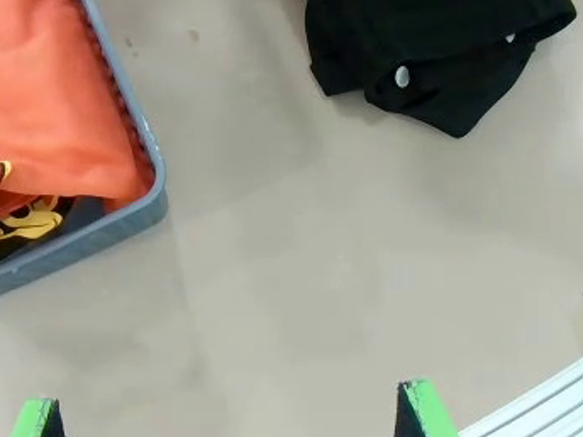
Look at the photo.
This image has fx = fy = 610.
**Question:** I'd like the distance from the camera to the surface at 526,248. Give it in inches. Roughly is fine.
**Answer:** 21 in

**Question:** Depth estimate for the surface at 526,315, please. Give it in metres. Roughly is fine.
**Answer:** 0.51 m

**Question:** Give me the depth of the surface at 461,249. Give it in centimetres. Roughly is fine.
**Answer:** 52 cm

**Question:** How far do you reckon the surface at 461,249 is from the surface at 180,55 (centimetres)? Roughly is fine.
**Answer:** 30 cm

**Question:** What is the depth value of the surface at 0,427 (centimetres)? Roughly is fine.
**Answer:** 46 cm

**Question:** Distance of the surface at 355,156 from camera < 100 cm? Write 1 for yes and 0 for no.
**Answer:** 1

